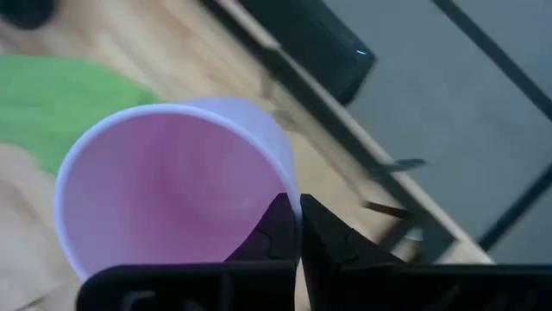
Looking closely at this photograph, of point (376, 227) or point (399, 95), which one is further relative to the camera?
point (399, 95)

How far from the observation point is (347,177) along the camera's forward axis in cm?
42.3

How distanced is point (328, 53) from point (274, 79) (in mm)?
429

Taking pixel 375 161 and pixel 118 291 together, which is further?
pixel 375 161

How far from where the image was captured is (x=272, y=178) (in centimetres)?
16.0

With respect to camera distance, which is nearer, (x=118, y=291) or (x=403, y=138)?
(x=118, y=291)

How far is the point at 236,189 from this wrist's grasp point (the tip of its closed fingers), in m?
0.063

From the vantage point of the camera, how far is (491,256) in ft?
4.387

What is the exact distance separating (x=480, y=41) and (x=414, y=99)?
0.447 m

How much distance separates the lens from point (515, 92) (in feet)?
4.461

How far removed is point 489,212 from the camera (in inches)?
52.93

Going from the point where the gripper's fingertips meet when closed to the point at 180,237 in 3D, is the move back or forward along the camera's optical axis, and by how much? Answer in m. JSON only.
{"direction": "forward", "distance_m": 0.031}

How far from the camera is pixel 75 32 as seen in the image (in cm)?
41.3

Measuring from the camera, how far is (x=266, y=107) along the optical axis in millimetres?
387

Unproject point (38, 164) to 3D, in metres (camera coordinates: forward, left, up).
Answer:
(0.402, 0.343, -0.009)

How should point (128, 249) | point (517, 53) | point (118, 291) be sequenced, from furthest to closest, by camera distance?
point (517, 53)
point (128, 249)
point (118, 291)

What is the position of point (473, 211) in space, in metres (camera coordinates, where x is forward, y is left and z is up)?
(1.341, -0.971, -0.255)

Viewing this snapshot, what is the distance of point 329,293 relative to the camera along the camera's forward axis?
6.7 centimetres

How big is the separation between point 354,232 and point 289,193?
0.022 metres

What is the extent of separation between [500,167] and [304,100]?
1434 mm

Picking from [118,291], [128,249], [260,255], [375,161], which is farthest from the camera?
[375,161]

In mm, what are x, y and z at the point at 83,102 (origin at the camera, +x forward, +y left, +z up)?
(370, 256, 75)

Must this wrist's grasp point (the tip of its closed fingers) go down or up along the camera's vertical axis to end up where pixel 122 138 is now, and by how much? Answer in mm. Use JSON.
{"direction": "up", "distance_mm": 26}

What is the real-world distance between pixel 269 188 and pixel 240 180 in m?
0.018

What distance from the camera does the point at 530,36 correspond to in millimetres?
1341

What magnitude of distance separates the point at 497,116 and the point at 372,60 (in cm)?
97.2

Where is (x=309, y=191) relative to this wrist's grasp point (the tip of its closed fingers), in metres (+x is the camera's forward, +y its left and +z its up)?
(0.292, -0.040, -0.028)
